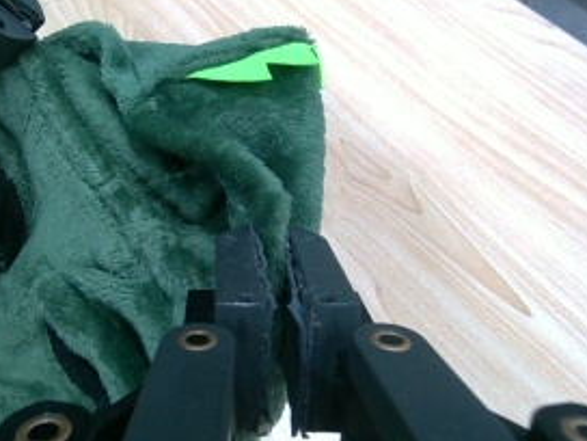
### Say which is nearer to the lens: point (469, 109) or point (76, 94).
Point (76, 94).

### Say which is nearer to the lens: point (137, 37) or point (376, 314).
Point (376, 314).

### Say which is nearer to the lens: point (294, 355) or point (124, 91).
Point (294, 355).

